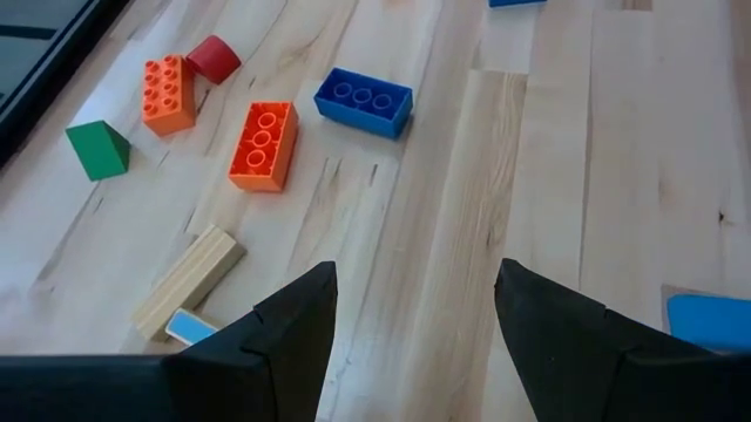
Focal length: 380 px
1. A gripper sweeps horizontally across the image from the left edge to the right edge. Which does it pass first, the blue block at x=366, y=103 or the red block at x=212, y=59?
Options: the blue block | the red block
the red block
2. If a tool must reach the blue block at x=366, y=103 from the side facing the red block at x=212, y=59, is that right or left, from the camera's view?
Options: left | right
left
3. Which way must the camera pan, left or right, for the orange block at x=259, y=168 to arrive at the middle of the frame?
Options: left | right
left
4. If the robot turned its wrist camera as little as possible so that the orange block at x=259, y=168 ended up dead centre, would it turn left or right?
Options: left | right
left
